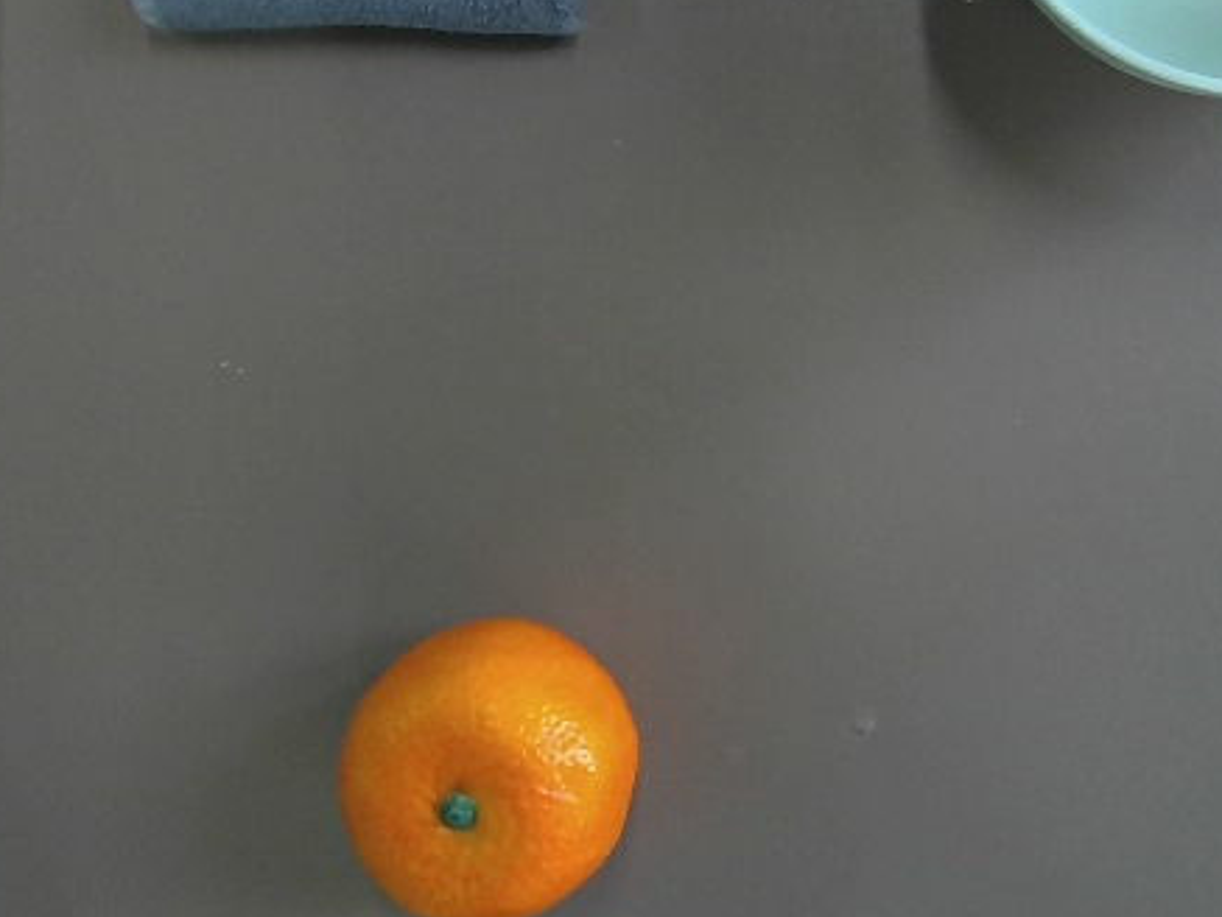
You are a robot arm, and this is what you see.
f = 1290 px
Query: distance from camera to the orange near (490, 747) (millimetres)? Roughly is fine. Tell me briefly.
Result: The orange near (490, 747) lies at roughly 306 mm from the camera.
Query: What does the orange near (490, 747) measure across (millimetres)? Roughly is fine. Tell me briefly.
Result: For the orange near (490, 747), the width is 72 mm.
